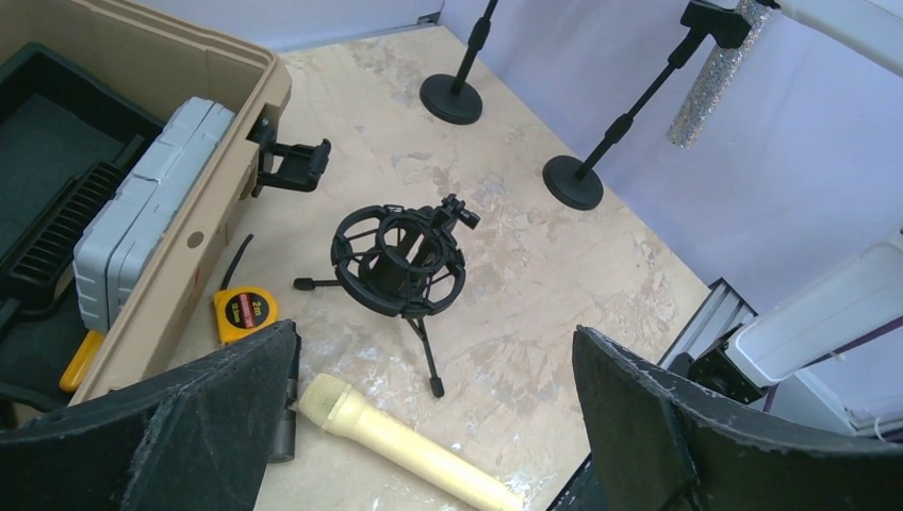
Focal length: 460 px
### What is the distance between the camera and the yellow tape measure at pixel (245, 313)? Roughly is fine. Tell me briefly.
About 0.45 meters.

